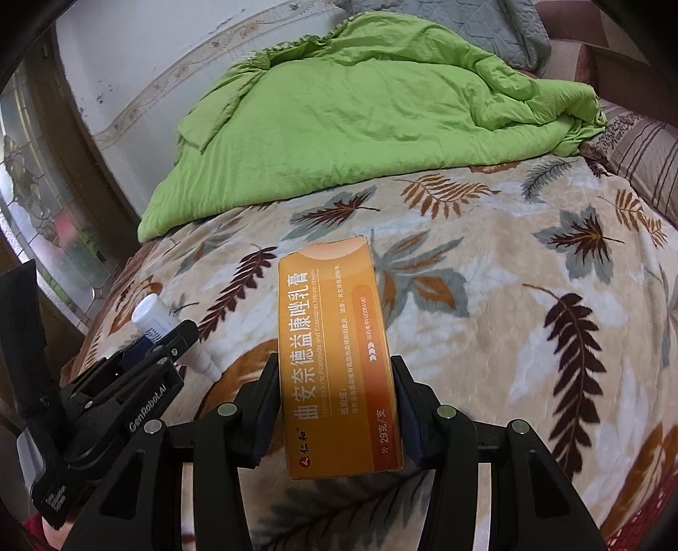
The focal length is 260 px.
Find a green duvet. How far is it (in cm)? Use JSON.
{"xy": [389, 94], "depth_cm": 44.0}
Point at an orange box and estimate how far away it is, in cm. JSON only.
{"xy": [340, 414], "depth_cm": 9.1}
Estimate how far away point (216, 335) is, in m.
0.280
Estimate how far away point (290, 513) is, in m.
0.127
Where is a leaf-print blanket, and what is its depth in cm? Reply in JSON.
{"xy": [528, 289], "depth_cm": 19.0}
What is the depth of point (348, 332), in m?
0.105
